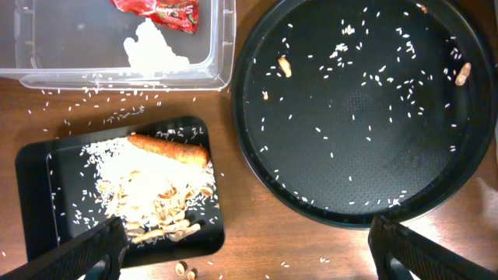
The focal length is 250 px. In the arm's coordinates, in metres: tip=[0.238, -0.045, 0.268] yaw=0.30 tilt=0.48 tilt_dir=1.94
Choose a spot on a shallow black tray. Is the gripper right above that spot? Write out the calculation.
Shallow black tray: pixel (50, 155)
Where the gripper would land: (255, 168)
Error right in the picture ≈ -0.308 m
Error up in the picture ≈ 0.012 m
Picture right, in the arm's axes = (cos(yaw), sin(yaw)) = (cos(0.30), sin(0.30)) = (0.955, 0.296)
Picture up, in the arm's axes = (-sin(yaw), cos(yaw)) = (-0.296, 0.955)
Move = error right × picture right + error up × picture up = -0.308 × (0.955, 0.296) + 0.012 × (-0.296, 0.955) = (-0.298, -0.080) m
Goal = tip + move = (0.238, -0.045) + (-0.298, -0.080) = (-0.060, -0.125) m
Distance to move = √((-0.298)² + (-0.080)²) = 0.309 m
Lined up (within 0.02 m)? 0.309 ≥ 0.02, so no
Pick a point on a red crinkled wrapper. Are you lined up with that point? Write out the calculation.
Red crinkled wrapper: pixel (173, 12)
Where the gripper would land: (255, 168)
Error right in the picture ≈ -0.116 m
Error up in the picture ≈ 0.216 m
Picture right, in the arm's axes = (cos(yaw), sin(yaw)) = (cos(0.30), sin(0.30)) = (0.955, 0.296)
Picture up, in the arm's axes = (-sin(yaw), cos(yaw)) = (-0.296, 0.955)
Move = error right × picture right + error up × picture up = -0.116 × (0.955, 0.296) + 0.216 × (-0.296, 0.955) = (-0.175, 0.172) m
Goal = tip + move = (0.238, -0.045) + (-0.175, 0.172) = (0.063, 0.127) m
Distance to move = √((-0.175)² + 0.172²) = 0.245 m
Lined up (within 0.02 m)? 0.245 ≥ 0.02, so no
